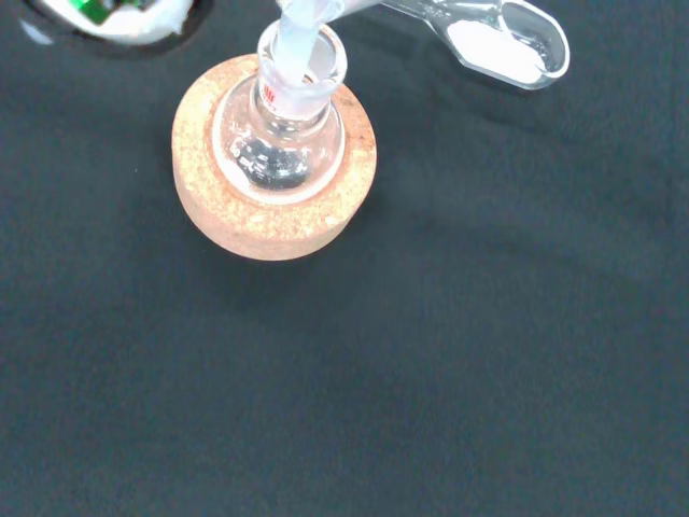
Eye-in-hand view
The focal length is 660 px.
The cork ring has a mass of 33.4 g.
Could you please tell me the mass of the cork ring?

33.4 g

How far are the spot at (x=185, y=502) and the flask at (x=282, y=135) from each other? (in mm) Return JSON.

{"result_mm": 137}

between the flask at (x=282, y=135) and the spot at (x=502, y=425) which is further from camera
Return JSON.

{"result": "spot at (x=502, y=425)"}

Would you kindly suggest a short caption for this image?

Glass flask on a cork ring

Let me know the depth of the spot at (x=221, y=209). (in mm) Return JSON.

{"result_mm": 242}

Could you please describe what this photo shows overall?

A clear glass round-bottom flask rests in a cork ring on a dark cloth, with a translucent piece reaching into its neck. A clear scoop-like object lies near the top right, and a white rounded object with something green in it is partly visible at the top left. Most of the rest of the view is empty dark cloth.

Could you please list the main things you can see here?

Glass flask, cork ring, clear scoop-like object, translucent piece in the flask's neck, partly visible white rounded object, dark cloth

